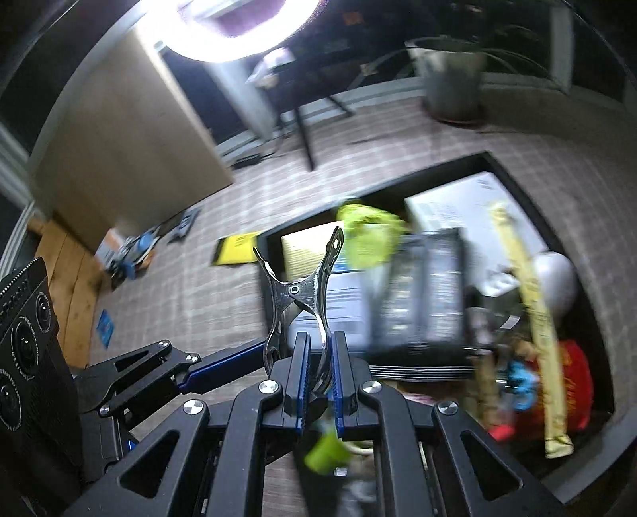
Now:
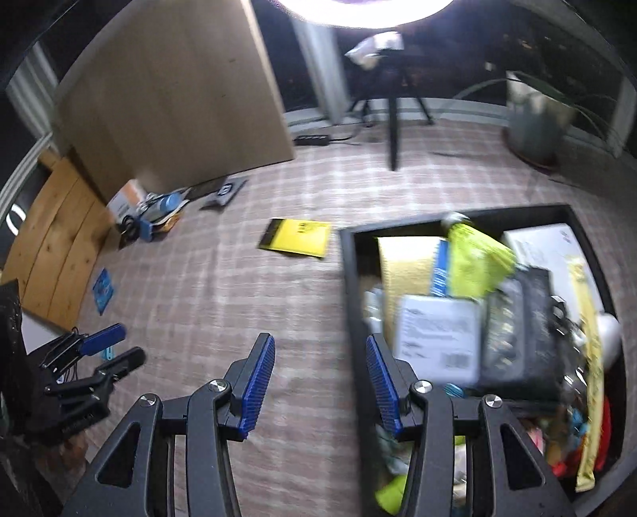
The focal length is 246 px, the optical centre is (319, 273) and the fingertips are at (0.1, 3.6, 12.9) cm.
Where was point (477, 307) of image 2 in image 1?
[365, 276]
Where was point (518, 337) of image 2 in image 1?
[414, 302]
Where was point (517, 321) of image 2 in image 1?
[415, 286]
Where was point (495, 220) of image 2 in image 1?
[392, 191]
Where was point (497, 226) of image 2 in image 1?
[396, 196]
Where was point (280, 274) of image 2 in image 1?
[227, 283]
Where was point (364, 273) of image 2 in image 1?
[280, 267]
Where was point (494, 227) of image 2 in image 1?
[393, 197]
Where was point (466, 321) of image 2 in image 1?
[353, 290]
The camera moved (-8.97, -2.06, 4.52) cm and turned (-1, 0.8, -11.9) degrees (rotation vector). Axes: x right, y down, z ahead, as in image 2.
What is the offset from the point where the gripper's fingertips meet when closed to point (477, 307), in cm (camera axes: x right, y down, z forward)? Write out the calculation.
Match in image 1: (365, 276)
Lens distortion: too large to triangulate
Estimated depth ≈ 15.8 cm
Right of the camera ≈ 12.1 cm
Down from the camera ≈ 2.6 cm
From the fingertips = (right, down, depth) − fingertips = (12.1, 2.6, 15.8) − (0.1, 3.6, 12.9) = (12.0, -1.0, 2.9) cm
Is that point where the fingertips would close? no
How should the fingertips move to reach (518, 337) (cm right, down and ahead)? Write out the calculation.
Match in image 1: (414, 302)
Lens distortion: too large to triangulate
Estimated depth ≈ 13.7 cm
Right of the camera ≈ 15.3 cm
Down from the camera ≈ 4.9 cm
From the fingertips = (right, down, depth) − fingertips = (15.3, 4.9, 13.7) − (0.1, 3.6, 12.9) = (15.2, 1.3, 0.8) cm
Is that point where the fingertips would close? no
